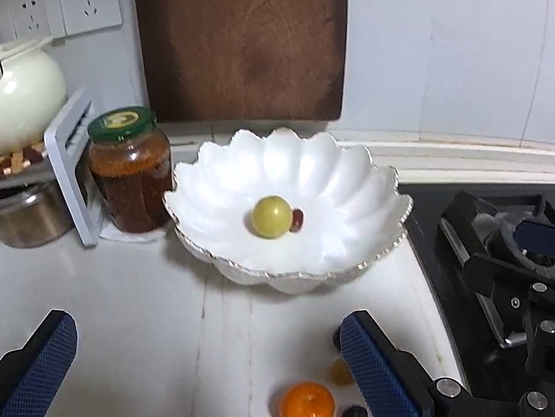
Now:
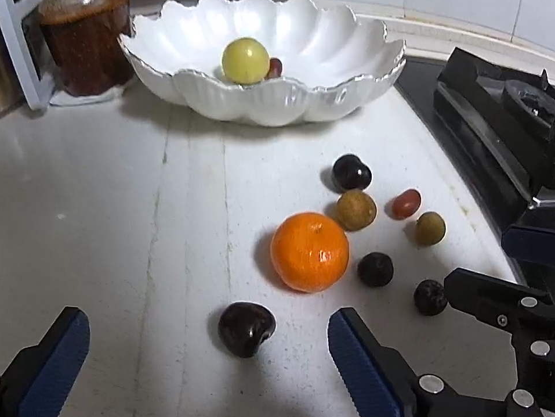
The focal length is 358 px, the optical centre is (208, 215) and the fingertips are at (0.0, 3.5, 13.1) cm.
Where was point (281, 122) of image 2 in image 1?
[297, 292]
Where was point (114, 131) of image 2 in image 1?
[159, 278]
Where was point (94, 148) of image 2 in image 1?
[143, 295]
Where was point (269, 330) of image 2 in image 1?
out of view
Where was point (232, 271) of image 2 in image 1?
[252, 415]
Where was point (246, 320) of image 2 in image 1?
out of view
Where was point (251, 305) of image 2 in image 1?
out of view
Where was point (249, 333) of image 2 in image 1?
out of view
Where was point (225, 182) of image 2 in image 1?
[251, 341]
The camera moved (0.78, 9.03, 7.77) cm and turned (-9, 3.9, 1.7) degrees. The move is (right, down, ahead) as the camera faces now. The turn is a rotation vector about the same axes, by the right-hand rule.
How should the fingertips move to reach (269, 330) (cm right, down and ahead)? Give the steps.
Match in image 1: out of view, so can't triangulate
Depth by eye: about 17.0 cm
Right of the camera: about 3.1 cm
Down from the camera: about 5.7 cm
From the fingertips = (right, down, depth) - fingertips = (3.1, 5.7, 17.0) - (0.0, 3.5, 13.1) = (3.1, 2.2, 3.9) cm
Is that point where the fingertips would close? no
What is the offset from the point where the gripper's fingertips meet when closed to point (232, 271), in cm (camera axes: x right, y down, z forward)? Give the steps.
Match in image 1: (252, 415)
Lens distortion: too large to triangulate
Depth by eye: about 21.3 cm
Right of the camera = (x - centre x) * depth / focal length = (232 - 208) * 21.3 / 358 = 1.4 cm
Down from the camera = (y - centre y) * depth / focal length = (271 - 215) * 21.3 / 358 = 3.3 cm
From the fingertips = (right, down, depth) - fingertips = (1.4, 3.3, 21.3) - (0.0, 3.5, 13.1) = (1.4, -0.2, 8.2) cm
Is that point where the fingertips would close? no
